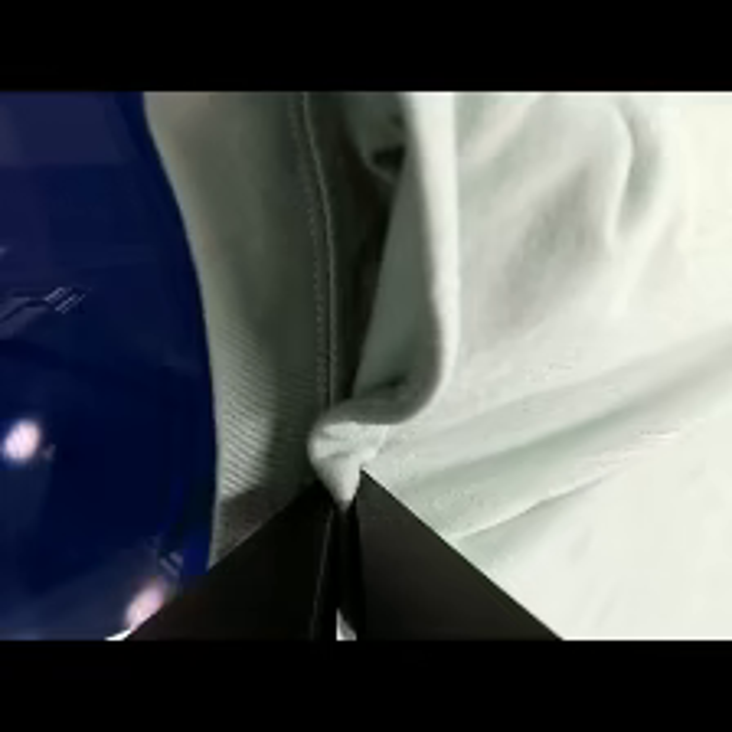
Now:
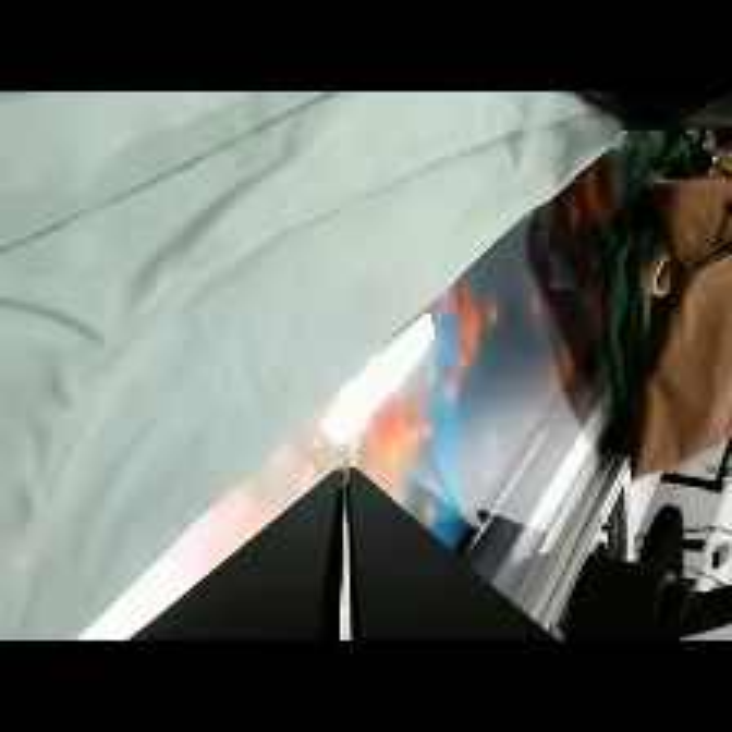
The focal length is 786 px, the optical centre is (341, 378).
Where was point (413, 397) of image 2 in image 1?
out of view
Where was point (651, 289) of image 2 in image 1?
out of view
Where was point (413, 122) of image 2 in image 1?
out of view
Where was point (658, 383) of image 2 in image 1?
out of view
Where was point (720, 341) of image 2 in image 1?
out of view
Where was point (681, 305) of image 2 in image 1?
out of view
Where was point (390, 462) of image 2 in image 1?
out of view
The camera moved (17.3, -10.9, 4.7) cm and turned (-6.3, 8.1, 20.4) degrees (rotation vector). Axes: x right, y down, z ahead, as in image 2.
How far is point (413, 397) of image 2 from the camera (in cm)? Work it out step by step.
In image 1: out of view, so can't triangulate
Depth by eye: about 45.4 cm
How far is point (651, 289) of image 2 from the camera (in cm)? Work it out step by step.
In image 1: out of view, so can't triangulate
Depth by eye: about 71.3 cm
